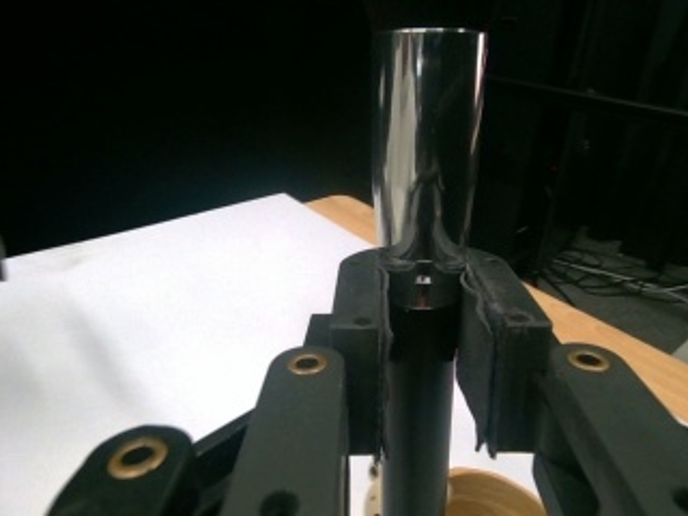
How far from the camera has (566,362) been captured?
66 mm

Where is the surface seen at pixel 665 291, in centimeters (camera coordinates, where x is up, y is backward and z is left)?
(-12.3, -162.7, -118.2)

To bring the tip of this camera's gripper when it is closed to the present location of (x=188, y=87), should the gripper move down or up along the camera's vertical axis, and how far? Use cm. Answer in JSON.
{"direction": "up", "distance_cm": 31.9}

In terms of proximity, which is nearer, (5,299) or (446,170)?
(446,170)

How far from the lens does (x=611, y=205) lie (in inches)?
71.06

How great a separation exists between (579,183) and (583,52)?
1.398 feet

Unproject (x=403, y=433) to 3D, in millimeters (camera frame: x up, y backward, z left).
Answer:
(-37, -98, -13)

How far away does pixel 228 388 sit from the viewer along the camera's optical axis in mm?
334

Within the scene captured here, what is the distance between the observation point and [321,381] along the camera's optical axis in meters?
0.065

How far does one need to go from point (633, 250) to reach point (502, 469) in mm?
1873

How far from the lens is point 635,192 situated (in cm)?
171.7

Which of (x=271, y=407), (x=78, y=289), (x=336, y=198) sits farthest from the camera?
(x=336, y=198)

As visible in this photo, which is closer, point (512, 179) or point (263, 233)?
point (263, 233)

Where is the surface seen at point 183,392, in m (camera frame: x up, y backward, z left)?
(-0.092, -0.329, 0.109)

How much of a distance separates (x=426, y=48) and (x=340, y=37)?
114.4 cm

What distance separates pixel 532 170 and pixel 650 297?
689 mm

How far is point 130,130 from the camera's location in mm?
822

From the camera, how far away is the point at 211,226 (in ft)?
1.809

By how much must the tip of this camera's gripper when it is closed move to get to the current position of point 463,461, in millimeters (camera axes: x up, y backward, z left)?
(-118, -170, -57)

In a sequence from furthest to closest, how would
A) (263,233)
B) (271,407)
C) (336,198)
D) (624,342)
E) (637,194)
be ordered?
1. (637,194)
2. (336,198)
3. (263,233)
4. (624,342)
5. (271,407)

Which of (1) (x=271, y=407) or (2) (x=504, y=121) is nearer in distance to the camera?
(1) (x=271, y=407)

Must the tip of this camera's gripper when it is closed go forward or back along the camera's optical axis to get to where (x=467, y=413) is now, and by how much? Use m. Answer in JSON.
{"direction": "forward", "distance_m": 0.203}

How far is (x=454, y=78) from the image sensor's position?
7.6cm

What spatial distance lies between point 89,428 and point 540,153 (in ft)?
4.783

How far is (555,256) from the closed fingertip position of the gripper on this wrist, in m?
1.886

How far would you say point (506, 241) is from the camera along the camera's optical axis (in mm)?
1607

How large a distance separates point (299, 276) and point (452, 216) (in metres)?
0.384
